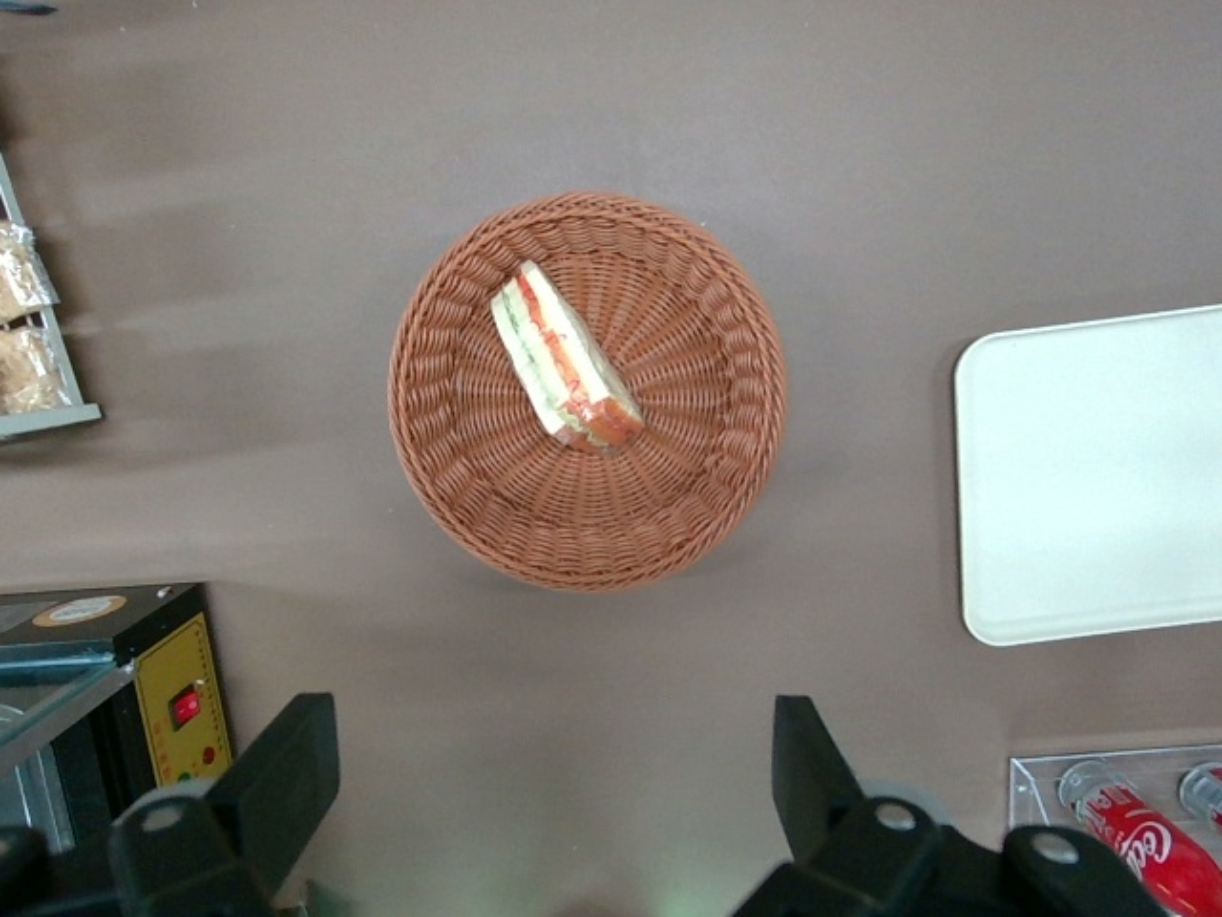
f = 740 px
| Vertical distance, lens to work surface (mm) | 600 |
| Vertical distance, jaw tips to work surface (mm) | 450 |
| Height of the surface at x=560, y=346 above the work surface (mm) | 99 |
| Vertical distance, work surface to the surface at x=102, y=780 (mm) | 142 |
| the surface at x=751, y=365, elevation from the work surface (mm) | 43 |
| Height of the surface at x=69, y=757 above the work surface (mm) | 145 |
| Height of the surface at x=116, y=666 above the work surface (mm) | 125 |
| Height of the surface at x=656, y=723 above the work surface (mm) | 0 |
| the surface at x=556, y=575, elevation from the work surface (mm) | 51 |
